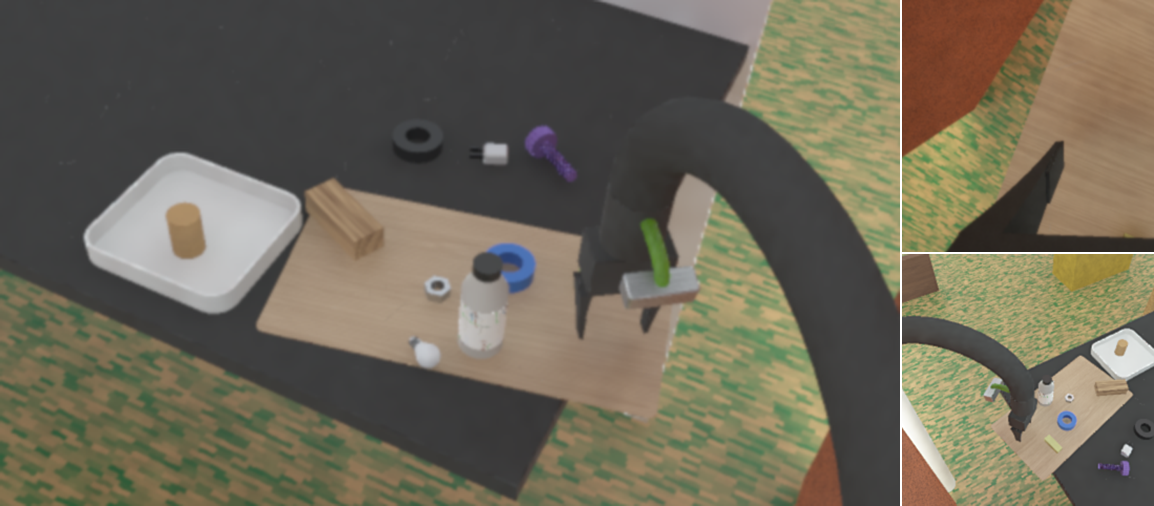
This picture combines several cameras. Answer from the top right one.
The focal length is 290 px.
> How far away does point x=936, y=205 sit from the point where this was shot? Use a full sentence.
Measured from the camera, point x=936, y=205 is 156.6 centimeters away.
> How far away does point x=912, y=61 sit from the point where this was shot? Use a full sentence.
Measured from the camera, point x=912, y=61 is 62.4 centimeters away.
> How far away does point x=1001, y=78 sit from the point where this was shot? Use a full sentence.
Measured from the camera, point x=1001, y=78 is 121.9 centimeters away.
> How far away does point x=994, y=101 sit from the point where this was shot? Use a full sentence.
Measured from the camera, point x=994, y=101 is 126.9 centimeters away.
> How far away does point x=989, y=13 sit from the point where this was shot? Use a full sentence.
Measured from the camera, point x=989, y=13 is 74.3 centimeters away.
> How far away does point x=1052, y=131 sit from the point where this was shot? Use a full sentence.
Measured from the camera, point x=1052, y=131 is 18.9 centimeters away.
